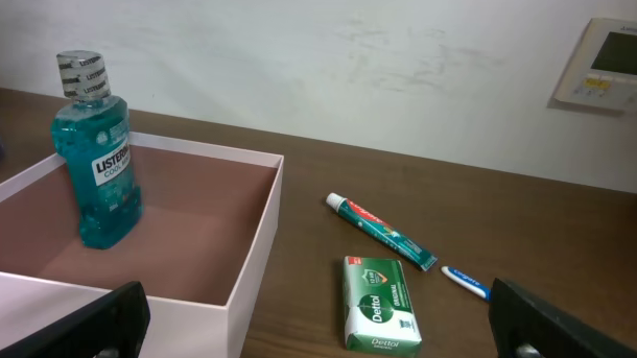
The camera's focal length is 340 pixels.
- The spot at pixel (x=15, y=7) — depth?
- 56.1 cm
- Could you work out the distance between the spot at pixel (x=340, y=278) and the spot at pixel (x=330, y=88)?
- 35.5 cm
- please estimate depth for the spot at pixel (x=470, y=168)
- 62.0 cm
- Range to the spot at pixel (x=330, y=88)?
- 58.3 cm
